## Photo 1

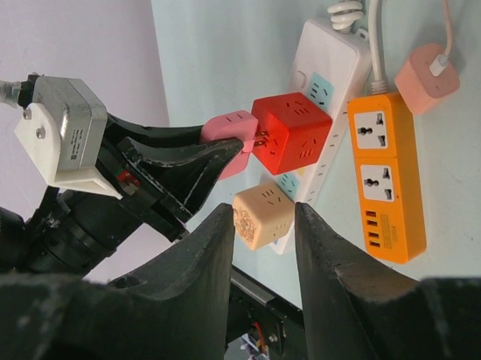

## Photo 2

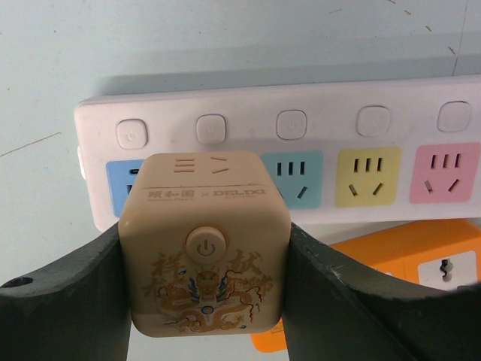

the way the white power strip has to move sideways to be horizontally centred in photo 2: left.
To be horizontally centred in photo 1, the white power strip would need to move left.
